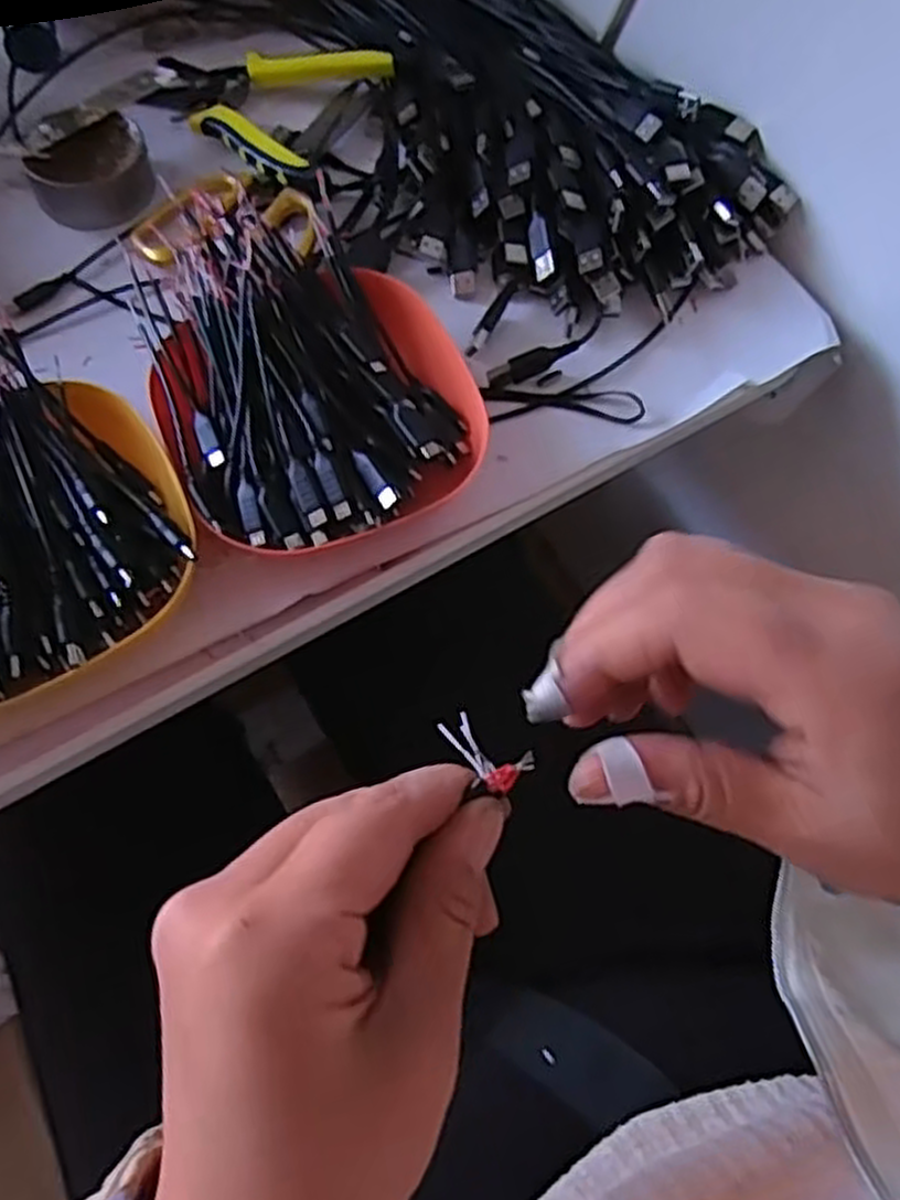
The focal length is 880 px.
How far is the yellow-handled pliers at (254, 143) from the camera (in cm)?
50.9
